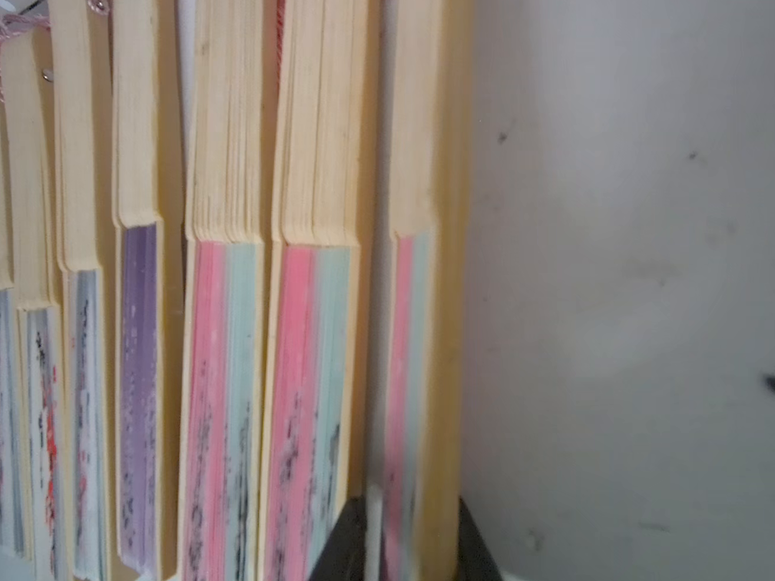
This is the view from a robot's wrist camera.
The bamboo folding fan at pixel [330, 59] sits 10.6 cm from the gripper's fingertips.
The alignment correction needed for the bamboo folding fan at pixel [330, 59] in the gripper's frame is 1.9 cm left and 9.2 cm up.
